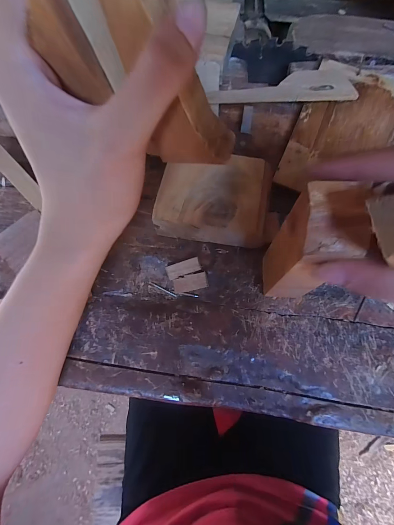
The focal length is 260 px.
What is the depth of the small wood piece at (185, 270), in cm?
24.7
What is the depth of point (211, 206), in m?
0.236
